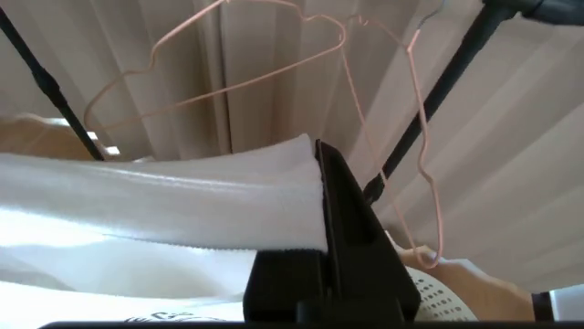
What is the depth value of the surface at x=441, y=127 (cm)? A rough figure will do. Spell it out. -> Seventy-eight centimetres.
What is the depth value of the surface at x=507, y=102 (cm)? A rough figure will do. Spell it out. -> Sixty-six centimetres.
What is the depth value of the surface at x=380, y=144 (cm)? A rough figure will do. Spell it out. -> Eighty-eight centimetres.
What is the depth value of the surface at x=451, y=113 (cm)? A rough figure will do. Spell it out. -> Seventy-three centimetres.
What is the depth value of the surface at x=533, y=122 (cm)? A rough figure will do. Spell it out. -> Sixty-eight centimetres.
